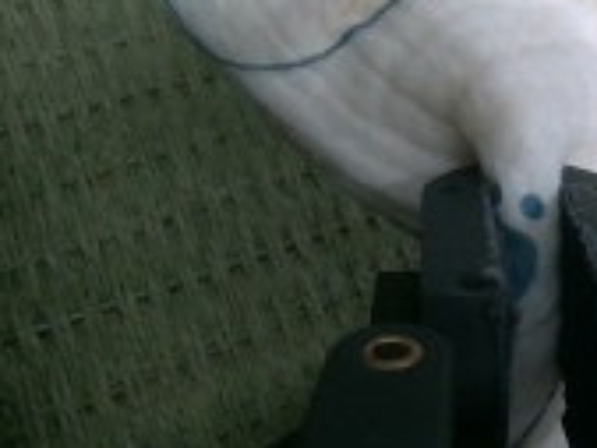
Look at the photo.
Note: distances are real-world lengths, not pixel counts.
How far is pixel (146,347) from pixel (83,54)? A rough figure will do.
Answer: 12 centimetres
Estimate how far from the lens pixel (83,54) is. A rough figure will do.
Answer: 31 centimetres
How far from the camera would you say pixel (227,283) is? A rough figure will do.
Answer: 28 centimetres
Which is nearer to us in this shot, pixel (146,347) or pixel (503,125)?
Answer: Pixel (503,125)
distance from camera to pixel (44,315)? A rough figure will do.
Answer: 27 centimetres
